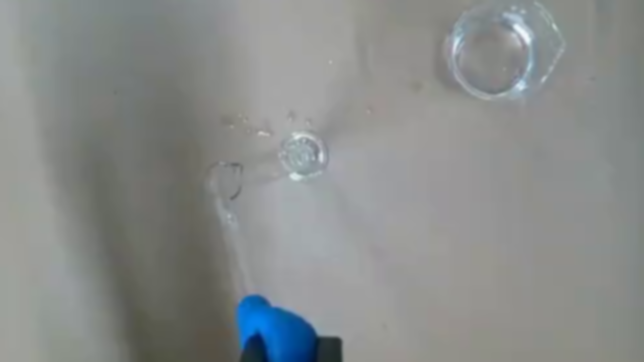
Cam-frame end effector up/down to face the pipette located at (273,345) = up
